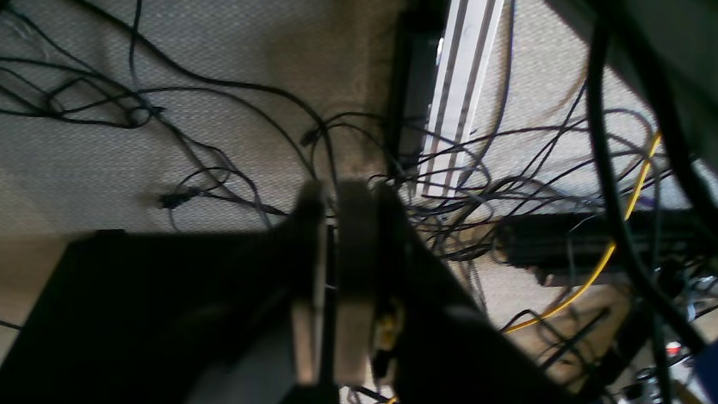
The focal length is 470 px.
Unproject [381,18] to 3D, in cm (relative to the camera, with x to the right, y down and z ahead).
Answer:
(2.7, -23.0, 61.9)

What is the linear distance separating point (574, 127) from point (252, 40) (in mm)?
475

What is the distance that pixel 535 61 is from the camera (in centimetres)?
65.5

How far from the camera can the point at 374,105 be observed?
27.17 inches

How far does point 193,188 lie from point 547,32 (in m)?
0.57

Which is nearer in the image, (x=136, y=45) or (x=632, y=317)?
(x=136, y=45)

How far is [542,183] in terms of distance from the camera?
0.77 metres

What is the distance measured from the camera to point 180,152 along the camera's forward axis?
734 mm

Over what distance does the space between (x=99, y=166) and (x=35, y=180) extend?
120 mm

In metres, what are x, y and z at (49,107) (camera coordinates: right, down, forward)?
(-0.457, -0.139, 0.683)

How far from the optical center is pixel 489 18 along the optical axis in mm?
602

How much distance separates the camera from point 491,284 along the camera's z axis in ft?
3.05

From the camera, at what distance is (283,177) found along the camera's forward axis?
30.00 inches

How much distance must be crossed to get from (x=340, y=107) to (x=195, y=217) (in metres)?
0.33

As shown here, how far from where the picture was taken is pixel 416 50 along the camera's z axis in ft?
2.00

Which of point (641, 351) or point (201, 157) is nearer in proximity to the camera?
point (201, 157)

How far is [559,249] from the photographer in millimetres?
840

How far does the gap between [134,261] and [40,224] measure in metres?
0.22

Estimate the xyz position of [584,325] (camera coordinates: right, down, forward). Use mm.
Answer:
(497, 273, 1029)

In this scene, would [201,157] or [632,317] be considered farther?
[632,317]

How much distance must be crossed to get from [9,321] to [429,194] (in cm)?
96.4
